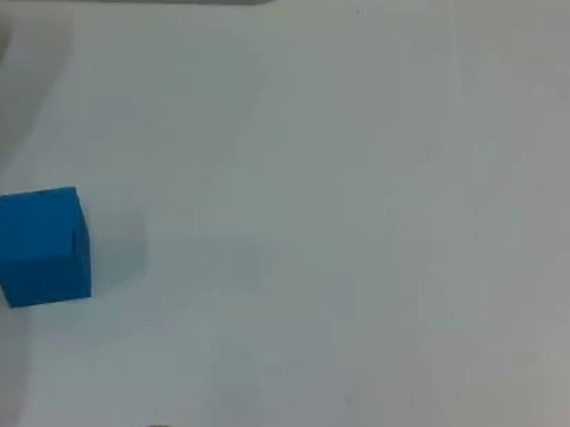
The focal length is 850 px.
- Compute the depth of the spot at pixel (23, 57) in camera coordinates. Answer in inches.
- ~26.1 in.
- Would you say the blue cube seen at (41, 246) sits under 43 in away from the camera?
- Yes.
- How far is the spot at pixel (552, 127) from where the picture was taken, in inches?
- ~24.0 in.
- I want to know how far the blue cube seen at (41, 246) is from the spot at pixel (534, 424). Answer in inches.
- ~11.4 in.
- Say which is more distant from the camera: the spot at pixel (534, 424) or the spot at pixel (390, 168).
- The spot at pixel (390, 168).
